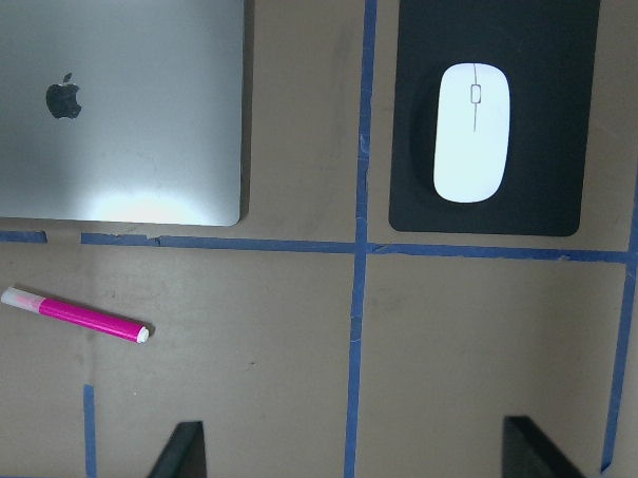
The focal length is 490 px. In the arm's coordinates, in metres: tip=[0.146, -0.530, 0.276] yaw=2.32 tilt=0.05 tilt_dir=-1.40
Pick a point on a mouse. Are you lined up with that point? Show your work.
Mouse: at (475, 108)
Where the gripper would land: (341, 297)
Gap right in the picture ≈ 0.111 m
Gap up in the picture ≈ 0.158 m
Picture right, in the arm's axes = (cos(yaw), sin(yaw)) = (cos(2.32), sin(2.32)) = (-0.681, 0.732)
Picture up, in the arm's axes = (-sin(yaw), cos(yaw)) = (-0.732, -0.681)
Move = gap right × picture right + gap up × picture up = 0.111 × (-0.681, 0.732) + 0.158 × (-0.732, -0.681) = (-0.191, -0.026) m
Goal = tip + move = (0.146, -0.530) + (-0.191, -0.026) = (-0.045, -0.556) m
Length of the move = √((-0.191)² + (-0.026)²) = 0.193 m
Lined up (within 0.02 m)? 0.193 ≥ 0.02, so no
